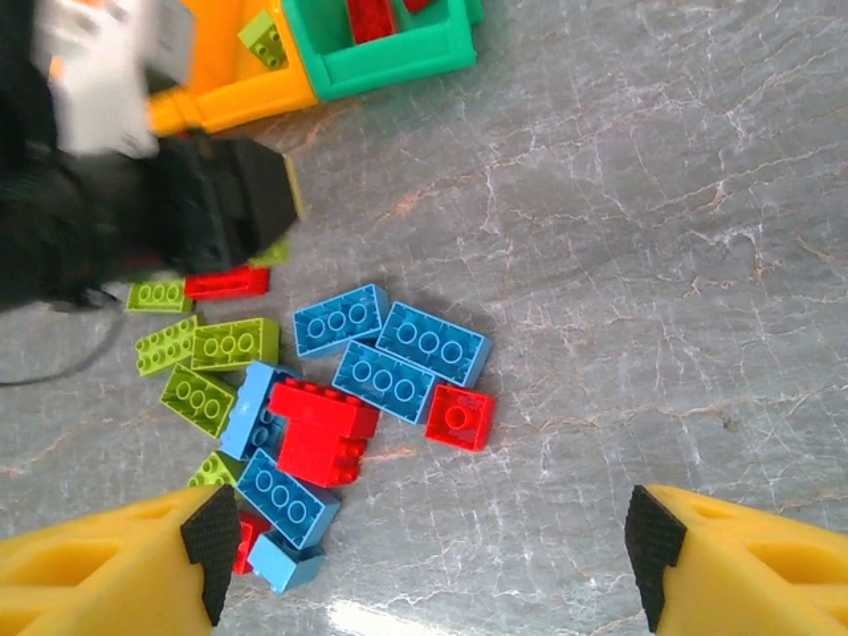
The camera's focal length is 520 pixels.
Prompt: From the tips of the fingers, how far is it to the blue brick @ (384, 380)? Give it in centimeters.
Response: 23.2

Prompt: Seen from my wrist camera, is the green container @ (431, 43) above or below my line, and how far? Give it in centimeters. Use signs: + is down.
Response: -8.4

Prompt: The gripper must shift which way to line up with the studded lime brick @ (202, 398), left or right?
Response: left

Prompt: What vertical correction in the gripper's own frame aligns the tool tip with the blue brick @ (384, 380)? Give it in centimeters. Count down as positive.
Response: 10.7

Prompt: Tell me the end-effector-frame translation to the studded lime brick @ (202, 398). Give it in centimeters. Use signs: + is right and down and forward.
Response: [-16.7, 14.9, 24.5]

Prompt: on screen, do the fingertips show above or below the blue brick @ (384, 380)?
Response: below

